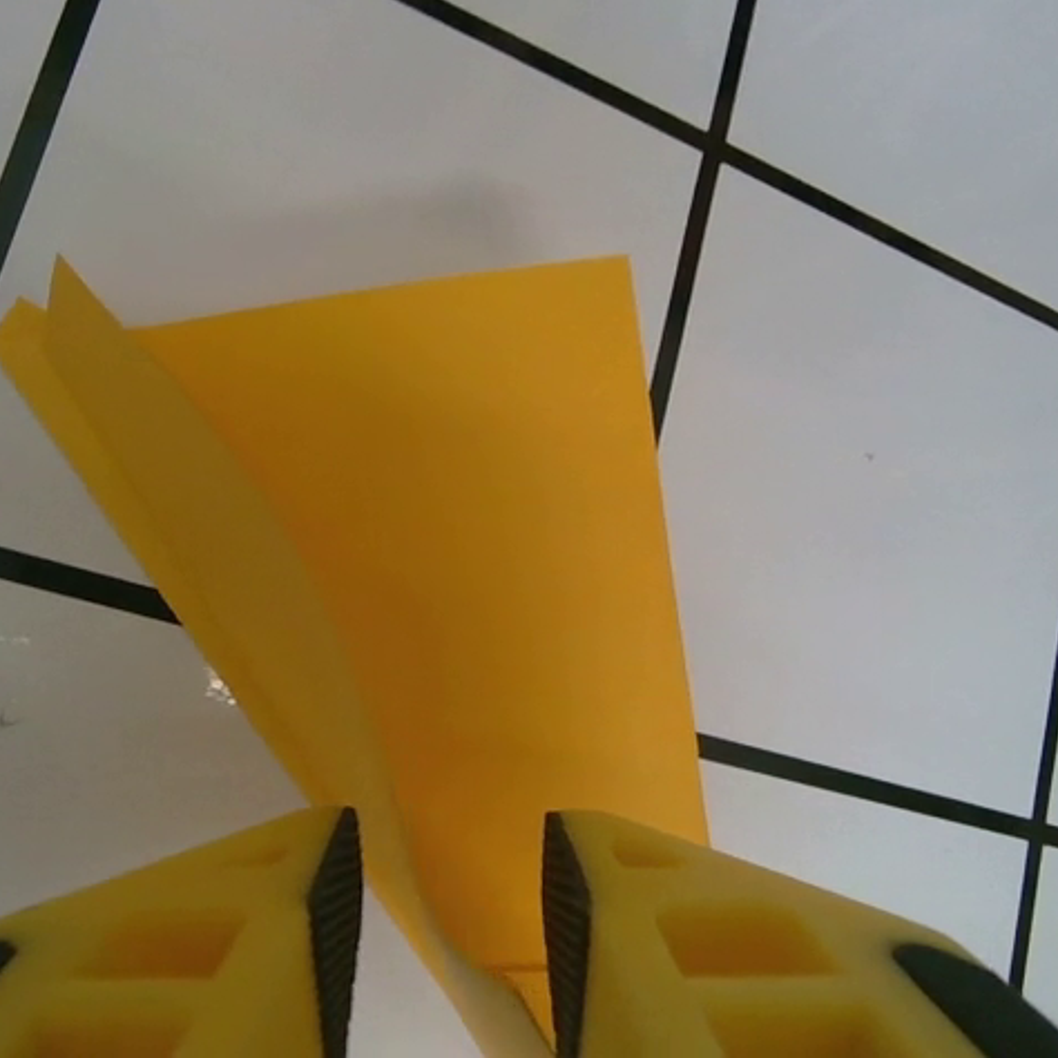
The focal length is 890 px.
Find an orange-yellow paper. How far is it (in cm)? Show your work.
Position in the image: (387, 498)
Opposite edges: (240, 701), (648, 417)
Size in pixels = √((648 - 240)² + (701 - 417)²) = 497 px
Real size ≈ 7.7 cm
Distance = focal length × real size / size in pixels = 890 × 7.7 / 497 = 13.8 cm
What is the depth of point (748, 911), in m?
0.070
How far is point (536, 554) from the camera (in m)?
0.135
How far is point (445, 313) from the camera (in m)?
0.133
